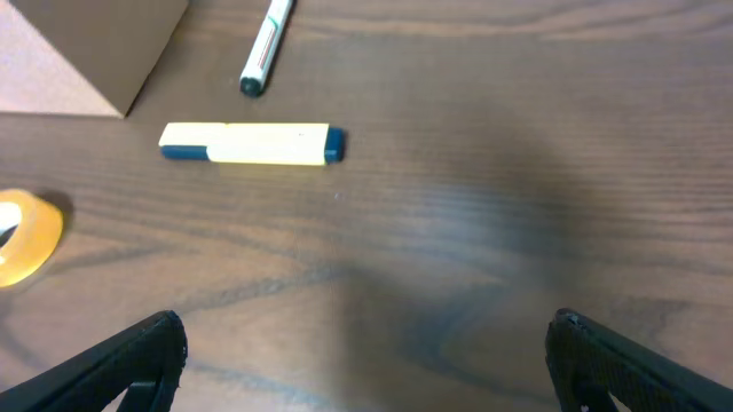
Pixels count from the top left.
Suppose the robot wants the tape roll to leave its view as fast as possible. Should it rotate the camera left or right? Answer: right
If the image were mistakenly rotated 180 degrees, which side of centre would the tape roll land on, right or left? Answer: right
